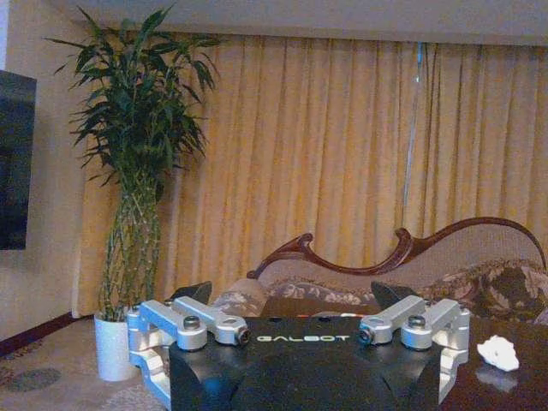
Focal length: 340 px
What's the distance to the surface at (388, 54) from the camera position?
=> approx. 2.51 meters
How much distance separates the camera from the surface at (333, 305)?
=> approx. 0.84 meters
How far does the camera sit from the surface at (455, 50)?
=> approx. 2.49 meters
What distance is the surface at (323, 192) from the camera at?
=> approx. 2.54 meters
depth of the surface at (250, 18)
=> approx. 2.26 meters
